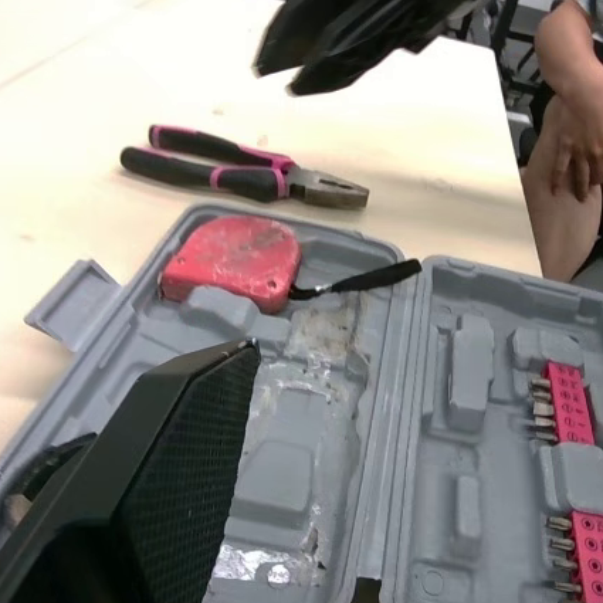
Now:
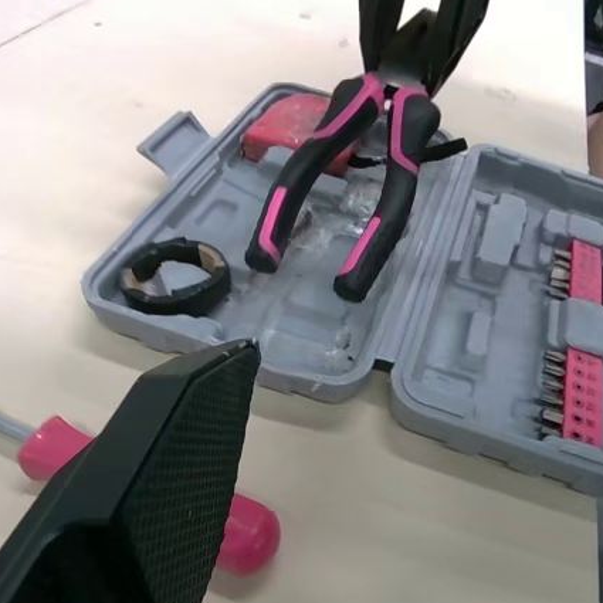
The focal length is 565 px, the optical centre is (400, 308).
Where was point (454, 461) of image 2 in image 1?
out of view
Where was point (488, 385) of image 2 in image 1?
[489, 573]
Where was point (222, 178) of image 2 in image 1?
[138, 332]
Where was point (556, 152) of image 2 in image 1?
[505, 248]
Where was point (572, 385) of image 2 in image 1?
[587, 564]
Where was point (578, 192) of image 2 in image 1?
[540, 300]
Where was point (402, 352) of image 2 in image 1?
[387, 558]
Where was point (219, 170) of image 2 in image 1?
[134, 324]
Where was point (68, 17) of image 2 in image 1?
out of view
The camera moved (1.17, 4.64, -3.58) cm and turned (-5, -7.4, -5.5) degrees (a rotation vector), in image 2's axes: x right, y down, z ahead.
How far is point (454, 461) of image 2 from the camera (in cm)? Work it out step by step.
Same point in image 1: out of view, so can't triangulate
Depth ≈ 21.3 cm
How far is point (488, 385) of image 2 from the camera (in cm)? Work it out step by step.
Same point in image 1: (489, 573)
Lens distortion: small
With the camera's turn undone = (489, 573) rotated by (5, 7.4, 5.5) degrees = (537, 532)
Shift in y = 532 - 385 = 147 px
Pixels from centre = 532 - 308 = 224 px
Depth = (focal length · move down - pixels from centre · move ahead) / shift = (565 · 4.64 - 224 · (-3.58)) / 147 = (2621.6 - (-801.92)) / 147 = 3423.52 / 147 = 23.3 cm
